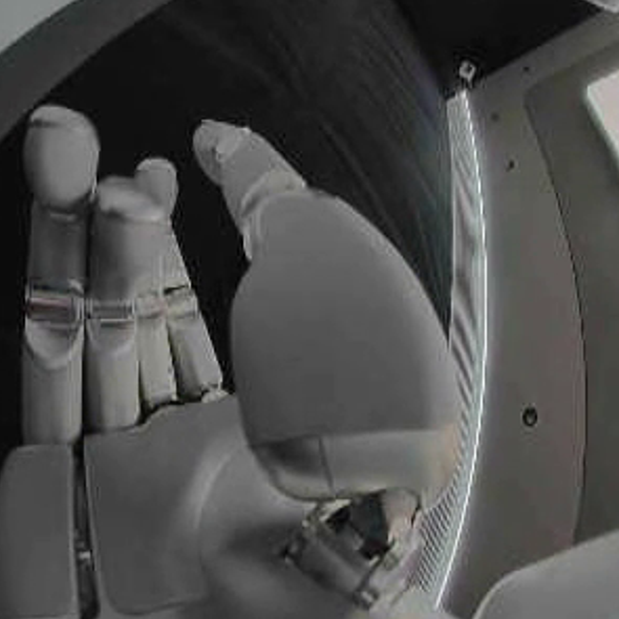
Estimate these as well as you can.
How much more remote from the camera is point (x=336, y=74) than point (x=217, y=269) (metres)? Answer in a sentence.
Subtracting the depth of point (x=217, y=269) from that of point (x=336, y=74) gives 0.454 metres.
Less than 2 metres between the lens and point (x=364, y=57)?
yep
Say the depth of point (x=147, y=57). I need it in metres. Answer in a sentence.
Point (x=147, y=57) has a depth from the camera of 0.470 metres.
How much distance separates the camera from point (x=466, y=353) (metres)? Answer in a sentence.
From the lens, point (x=466, y=353) is about 1.491 metres away.
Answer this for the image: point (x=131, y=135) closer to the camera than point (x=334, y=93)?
yep
